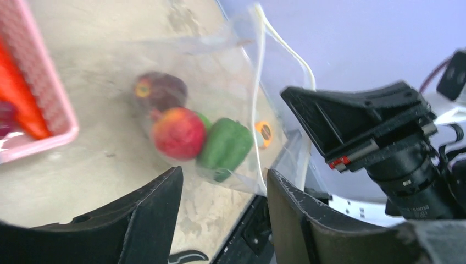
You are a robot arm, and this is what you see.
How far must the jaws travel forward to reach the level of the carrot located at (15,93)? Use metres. 0.121 m
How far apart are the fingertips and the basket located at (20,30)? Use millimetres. 273 mm
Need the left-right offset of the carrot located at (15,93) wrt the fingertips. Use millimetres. 232 mm left
